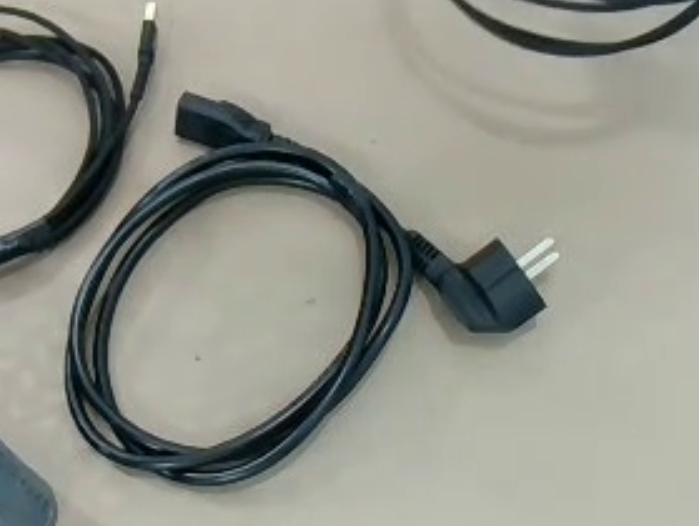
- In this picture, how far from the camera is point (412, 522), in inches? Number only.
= 14.3
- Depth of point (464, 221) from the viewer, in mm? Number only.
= 419
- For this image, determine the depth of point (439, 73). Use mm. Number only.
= 453
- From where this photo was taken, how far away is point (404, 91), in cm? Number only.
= 44.9
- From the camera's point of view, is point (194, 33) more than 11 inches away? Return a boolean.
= True
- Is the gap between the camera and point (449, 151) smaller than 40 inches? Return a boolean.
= True
